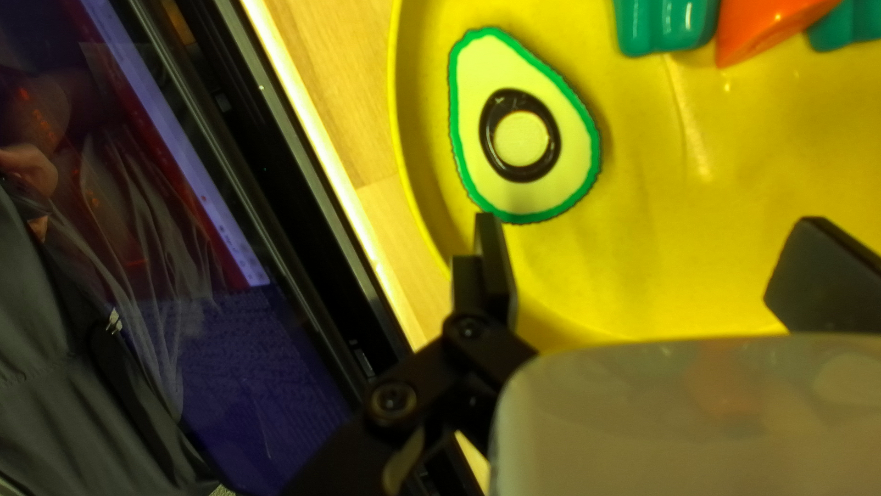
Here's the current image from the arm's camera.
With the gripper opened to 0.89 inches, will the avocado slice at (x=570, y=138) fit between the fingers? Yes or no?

No.

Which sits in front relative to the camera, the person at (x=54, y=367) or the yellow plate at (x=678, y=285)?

The yellow plate.

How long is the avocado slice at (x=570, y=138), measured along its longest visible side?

About 2.6 inches.

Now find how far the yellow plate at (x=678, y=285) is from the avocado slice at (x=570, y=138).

About 3.5 inches.

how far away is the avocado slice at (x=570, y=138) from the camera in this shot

About 6.5 inches.

